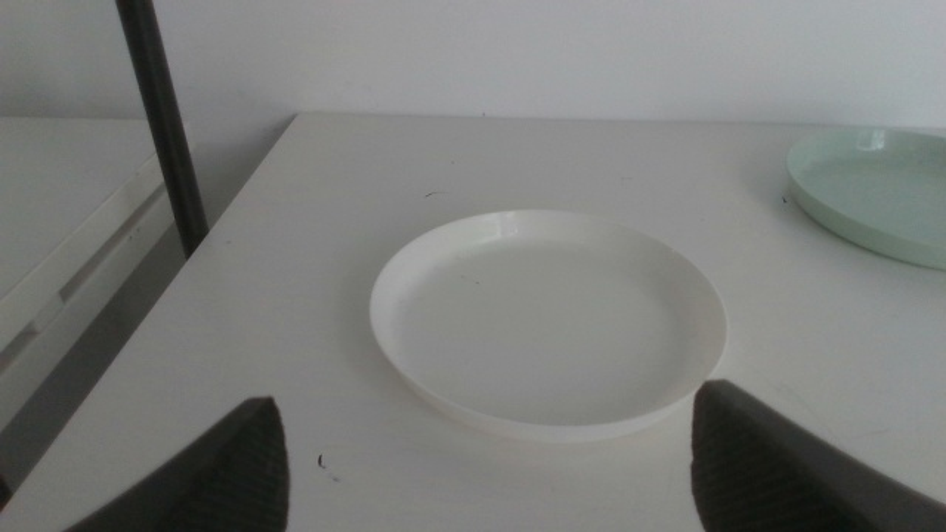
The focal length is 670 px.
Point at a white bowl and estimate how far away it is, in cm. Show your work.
Position in the image: (547, 322)
Edges: (371, 326), (726, 326)
Apparent size = 726 - 371 = 355 px
Physical size ~ 18.8 cm
Depth = focal length * physical size / apparent size = 670 * 18.8 / 355 = 35.5 cm
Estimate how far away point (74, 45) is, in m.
0.628
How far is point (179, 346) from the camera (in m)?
0.369
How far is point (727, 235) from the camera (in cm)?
46.6
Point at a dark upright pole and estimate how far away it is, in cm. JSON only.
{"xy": [163, 126], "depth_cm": 42.7}
